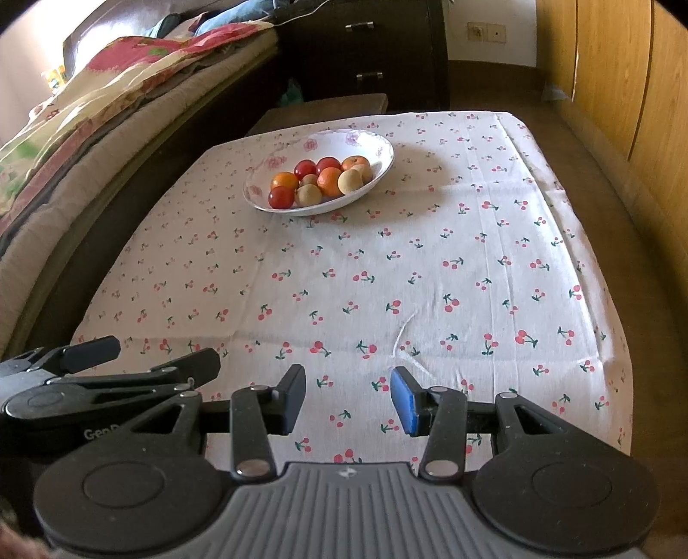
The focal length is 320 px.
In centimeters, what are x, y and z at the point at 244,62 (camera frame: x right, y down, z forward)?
(-28.9, -67.1, 69.8)

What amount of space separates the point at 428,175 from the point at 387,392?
265mm

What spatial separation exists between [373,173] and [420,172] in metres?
0.058

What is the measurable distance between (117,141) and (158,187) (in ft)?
0.416

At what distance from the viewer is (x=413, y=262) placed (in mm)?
286

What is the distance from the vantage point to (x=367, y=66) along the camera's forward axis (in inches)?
35.66

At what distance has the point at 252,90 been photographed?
760 mm

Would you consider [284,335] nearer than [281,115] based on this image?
Yes

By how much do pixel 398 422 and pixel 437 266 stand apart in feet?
0.463

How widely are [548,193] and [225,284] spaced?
0.370 meters

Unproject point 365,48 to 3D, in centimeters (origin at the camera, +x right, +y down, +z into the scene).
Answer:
(6.7, -85.6, 85.0)

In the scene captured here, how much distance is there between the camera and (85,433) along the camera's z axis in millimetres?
80

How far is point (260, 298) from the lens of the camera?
0.298 meters

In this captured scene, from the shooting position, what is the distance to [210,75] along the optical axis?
1.886 ft

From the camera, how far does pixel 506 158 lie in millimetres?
349

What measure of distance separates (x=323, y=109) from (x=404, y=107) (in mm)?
601

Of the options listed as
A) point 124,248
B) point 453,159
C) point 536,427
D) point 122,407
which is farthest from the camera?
point 124,248

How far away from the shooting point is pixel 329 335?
0.259 meters

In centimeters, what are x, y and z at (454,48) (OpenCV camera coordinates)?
(48.5, -112.1, 105.3)

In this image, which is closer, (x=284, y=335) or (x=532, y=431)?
(x=532, y=431)

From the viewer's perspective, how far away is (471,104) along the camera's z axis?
1020 millimetres

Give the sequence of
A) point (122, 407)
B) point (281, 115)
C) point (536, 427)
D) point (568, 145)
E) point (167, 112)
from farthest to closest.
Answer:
point (568, 145), point (281, 115), point (167, 112), point (122, 407), point (536, 427)

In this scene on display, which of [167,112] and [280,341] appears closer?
[280,341]
